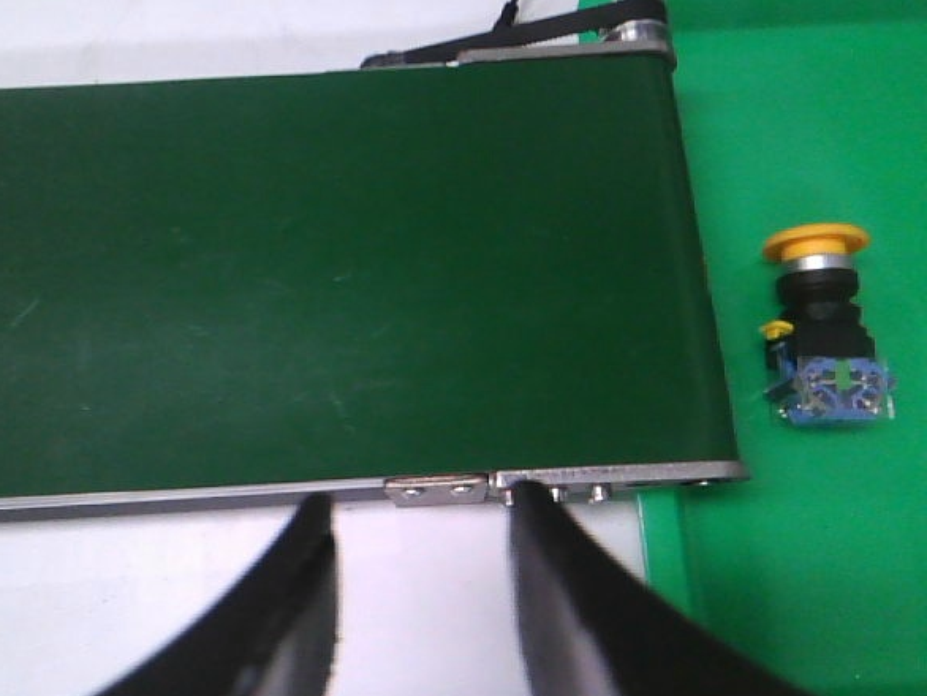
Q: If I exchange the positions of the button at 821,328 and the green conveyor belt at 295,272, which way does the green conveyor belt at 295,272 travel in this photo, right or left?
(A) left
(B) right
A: (B)
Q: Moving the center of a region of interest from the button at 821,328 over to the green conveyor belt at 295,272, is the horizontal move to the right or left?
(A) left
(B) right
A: (A)
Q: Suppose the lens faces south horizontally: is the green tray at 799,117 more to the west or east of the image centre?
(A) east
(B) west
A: (B)
